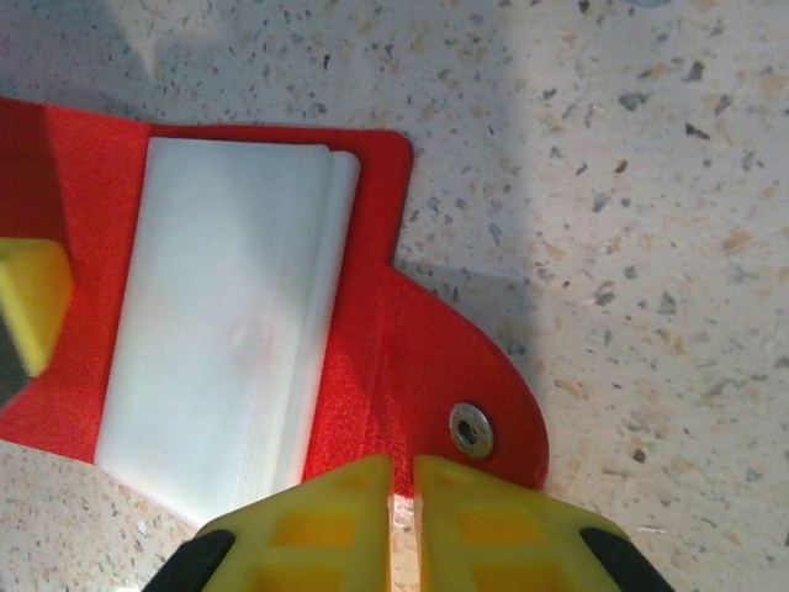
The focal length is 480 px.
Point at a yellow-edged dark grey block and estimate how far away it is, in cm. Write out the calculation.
Position in the image: (37, 283)
Opposite edges: (36, 239), (36, 376)
Span in pixels = 376 − 239 = 137 px
Actual span ≈ 3.7 cm
Depth = focal length × actual span ÷ span in pixels = 480 × 3.7 ÷ 137 = 13.0 cm
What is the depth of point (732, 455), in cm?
7.4
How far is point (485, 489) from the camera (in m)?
0.075
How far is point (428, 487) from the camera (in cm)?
7.6
